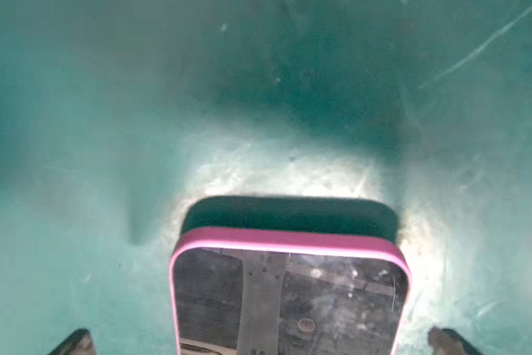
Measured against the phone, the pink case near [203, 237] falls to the left in the image.
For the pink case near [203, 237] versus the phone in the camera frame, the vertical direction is up.
